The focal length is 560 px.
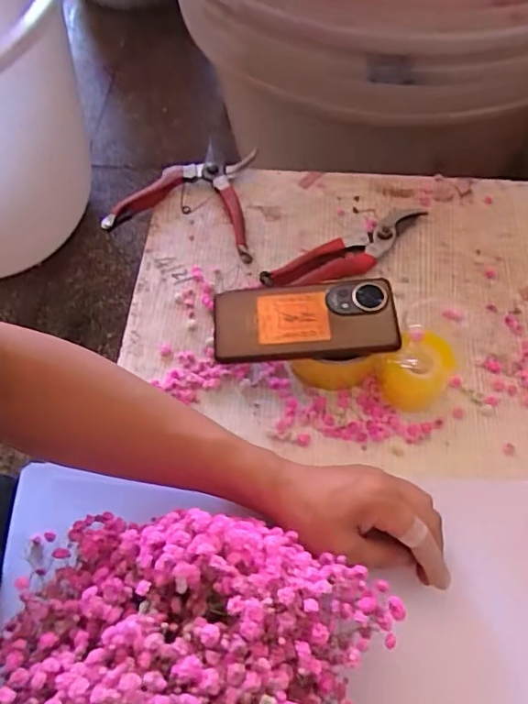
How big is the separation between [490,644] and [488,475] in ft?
0.43

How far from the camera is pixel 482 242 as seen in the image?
1.969ft

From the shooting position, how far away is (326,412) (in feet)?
1.66

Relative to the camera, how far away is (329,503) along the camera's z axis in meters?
0.41

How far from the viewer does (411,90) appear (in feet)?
2.36

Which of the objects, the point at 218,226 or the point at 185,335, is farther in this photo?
the point at 218,226

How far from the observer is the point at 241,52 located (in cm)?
78.0

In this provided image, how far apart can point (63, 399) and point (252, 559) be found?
6.83 inches

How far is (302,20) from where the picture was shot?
685 millimetres

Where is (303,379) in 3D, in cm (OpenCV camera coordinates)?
(3.7, 2.5, 52.2)

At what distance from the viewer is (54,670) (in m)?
0.34

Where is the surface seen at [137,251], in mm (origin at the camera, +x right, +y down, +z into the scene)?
(-331, -262, 1454)

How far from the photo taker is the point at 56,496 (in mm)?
475

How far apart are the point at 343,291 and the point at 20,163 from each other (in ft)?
3.48

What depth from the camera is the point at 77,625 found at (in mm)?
367

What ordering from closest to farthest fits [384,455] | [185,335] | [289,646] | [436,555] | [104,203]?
1. [289,646]
2. [436,555]
3. [384,455]
4. [185,335]
5. [104,203]

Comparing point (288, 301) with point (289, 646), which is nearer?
point (289, 646)

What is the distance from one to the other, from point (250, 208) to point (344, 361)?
0.24m

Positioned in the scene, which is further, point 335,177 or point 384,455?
point 335,177

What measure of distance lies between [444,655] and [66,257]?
1283mm

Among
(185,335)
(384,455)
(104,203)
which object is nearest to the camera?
(384,455)

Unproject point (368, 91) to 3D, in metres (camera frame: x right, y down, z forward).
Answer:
(0.136, -0.341, 0.728)

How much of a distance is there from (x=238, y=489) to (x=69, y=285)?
1125 millimetres
